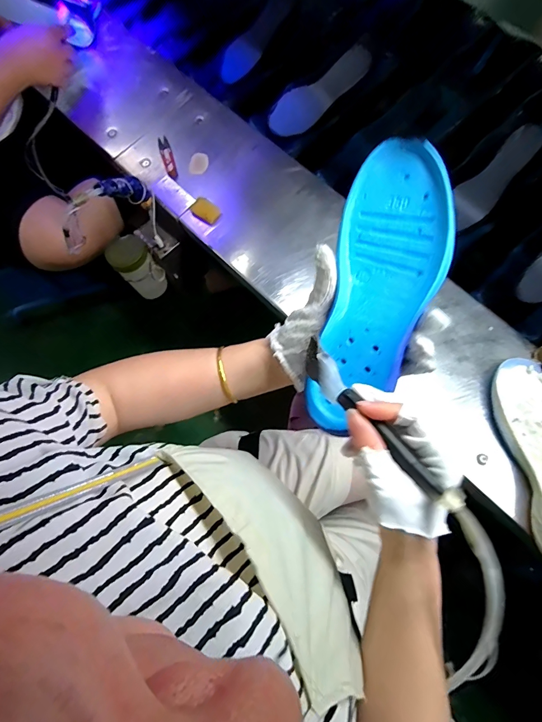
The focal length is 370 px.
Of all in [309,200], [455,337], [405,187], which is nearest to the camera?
[405,187]

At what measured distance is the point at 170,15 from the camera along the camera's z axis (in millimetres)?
888

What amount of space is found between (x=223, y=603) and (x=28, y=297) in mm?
1473

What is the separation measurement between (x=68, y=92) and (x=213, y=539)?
921mm

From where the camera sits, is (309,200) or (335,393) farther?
(309,200)

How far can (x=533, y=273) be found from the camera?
25.53 inches

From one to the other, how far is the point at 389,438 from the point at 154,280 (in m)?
0.64

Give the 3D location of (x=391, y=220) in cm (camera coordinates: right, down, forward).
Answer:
(10.1, -11.9, 31.4)

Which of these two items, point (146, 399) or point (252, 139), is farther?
point (252, 139)

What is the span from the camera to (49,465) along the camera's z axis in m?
0.22

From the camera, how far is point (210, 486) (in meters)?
0.27

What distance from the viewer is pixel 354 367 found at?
333mm

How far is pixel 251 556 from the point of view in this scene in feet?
0.81

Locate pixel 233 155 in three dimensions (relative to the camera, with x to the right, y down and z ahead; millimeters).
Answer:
(-72, -398, 722)

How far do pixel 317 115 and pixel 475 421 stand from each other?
662mm

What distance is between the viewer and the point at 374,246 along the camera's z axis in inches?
12.72

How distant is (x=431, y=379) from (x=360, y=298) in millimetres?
306

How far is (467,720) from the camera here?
2.505ft

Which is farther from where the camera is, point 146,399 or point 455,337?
point 455,337

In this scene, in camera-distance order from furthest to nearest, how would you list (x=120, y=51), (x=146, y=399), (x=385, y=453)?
(x=120, y=51) > (x=146, y=399) > (x=385, y=453)

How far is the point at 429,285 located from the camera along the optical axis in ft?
1.00

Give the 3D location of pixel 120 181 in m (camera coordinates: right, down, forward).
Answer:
(-0.242, -0.288, 0.597)

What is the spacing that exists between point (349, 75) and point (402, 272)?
647 mm
